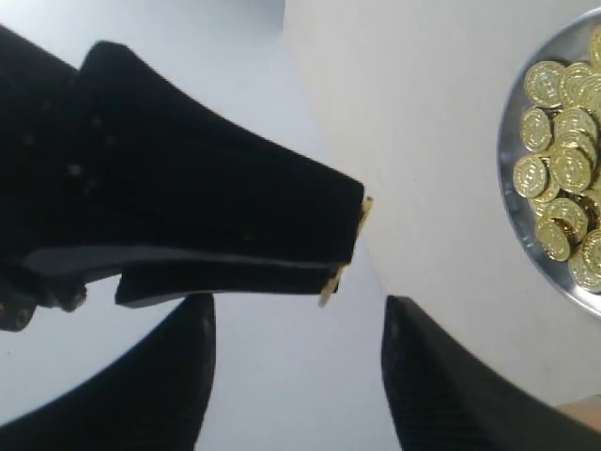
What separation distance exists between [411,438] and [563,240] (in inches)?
12.02

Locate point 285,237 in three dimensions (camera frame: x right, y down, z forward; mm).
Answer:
(-3, 8, 114)

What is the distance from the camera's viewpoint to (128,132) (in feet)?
0.35

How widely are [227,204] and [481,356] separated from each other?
473mm

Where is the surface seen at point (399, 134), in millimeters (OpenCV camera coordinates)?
(130, -90, 595)

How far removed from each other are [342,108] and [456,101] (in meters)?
0.32

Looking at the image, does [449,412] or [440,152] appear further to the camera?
[440,152]

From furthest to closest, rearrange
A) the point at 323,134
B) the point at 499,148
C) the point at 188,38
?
the point at 188,38
the point at 323,134
the point at 499,148

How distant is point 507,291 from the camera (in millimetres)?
439

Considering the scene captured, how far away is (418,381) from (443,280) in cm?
48.5

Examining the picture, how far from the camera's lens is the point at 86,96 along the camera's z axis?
104 mm

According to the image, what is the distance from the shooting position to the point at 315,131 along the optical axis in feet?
2.94

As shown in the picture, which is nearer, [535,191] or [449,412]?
[449,412]

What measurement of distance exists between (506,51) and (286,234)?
35.3cm

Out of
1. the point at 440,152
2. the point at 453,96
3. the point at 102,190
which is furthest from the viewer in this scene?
the point at 440,152

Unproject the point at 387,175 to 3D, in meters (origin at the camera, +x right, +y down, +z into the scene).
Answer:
(0.125, -0.041, 0.648)

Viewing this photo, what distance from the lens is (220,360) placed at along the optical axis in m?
0.64

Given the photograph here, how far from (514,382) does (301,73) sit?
699 millimetres

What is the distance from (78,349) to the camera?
626mm

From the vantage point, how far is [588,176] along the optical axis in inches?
12.65

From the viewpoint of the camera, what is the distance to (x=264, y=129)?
87.5cm

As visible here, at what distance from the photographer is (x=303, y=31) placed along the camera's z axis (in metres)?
0.90
